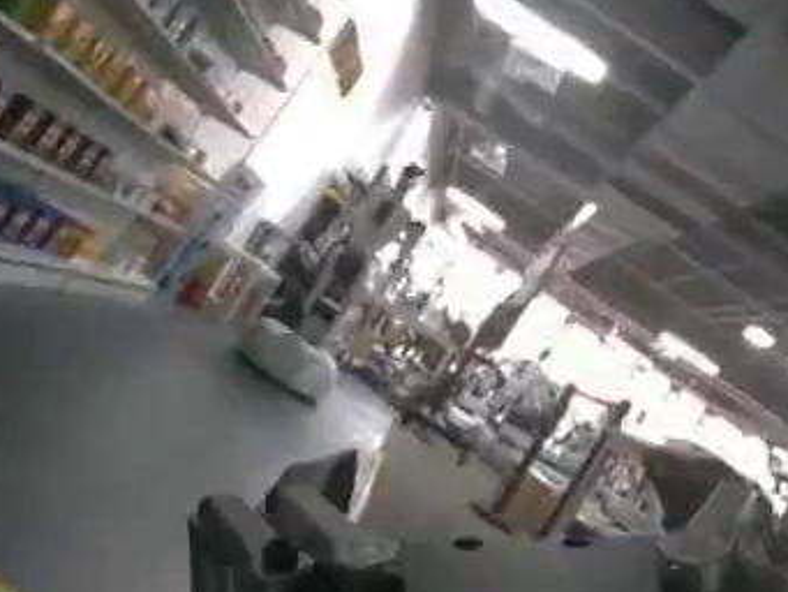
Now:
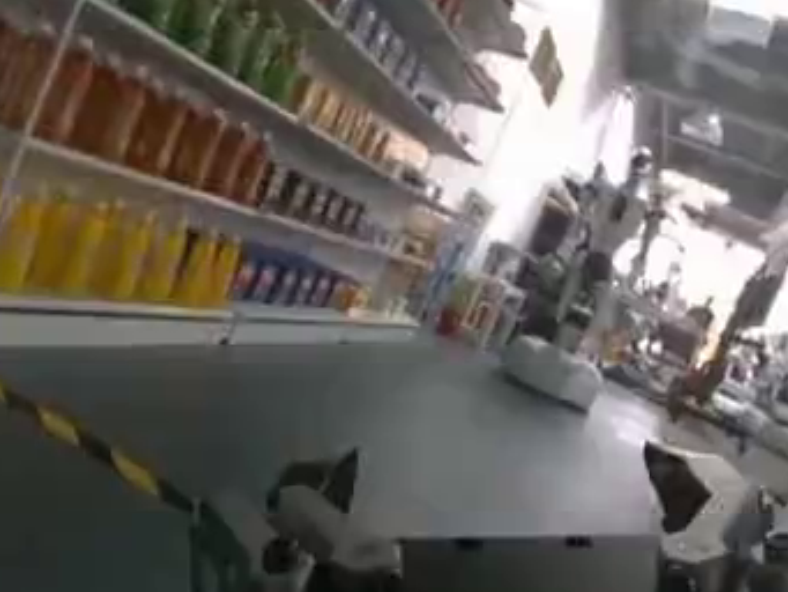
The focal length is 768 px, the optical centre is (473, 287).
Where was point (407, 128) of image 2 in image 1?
[174, 82]
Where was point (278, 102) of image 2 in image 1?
[10, 16]
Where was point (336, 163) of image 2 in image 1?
[79, 97]
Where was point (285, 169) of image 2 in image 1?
[12, 91]
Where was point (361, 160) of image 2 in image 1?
[109, 102]
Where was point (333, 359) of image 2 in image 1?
[36, 307]
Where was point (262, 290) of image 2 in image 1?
out of view
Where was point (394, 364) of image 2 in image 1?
[110, 324]
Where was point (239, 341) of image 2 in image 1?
out of view
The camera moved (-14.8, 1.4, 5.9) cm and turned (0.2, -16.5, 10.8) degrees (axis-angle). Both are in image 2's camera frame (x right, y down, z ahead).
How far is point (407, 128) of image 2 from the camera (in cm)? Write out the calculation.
Same point in image 1: (174, 82)
Lens distortion: small
Corrected for the turn = (174, 82) rotated by (-0.2, 16.5, -10.8) degrees = (378, 135)
Disparity in x = 378 - 407 = -29 px
Pixels from centre = 378 - 473 = -95 px
Depth = (focal length * move right - pixels from centre * move ahead) / disparity = (768 * (-14.8) - (-95) * 5.9) / (-29) = (-11366.4 - (-560.5)) / (-29) = -10805.9 / (-29) = 372.6 cm
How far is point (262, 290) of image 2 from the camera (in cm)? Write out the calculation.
Same point in image 1: out of view, so can't triangulate
Depth by eye ~ 269.6 cm
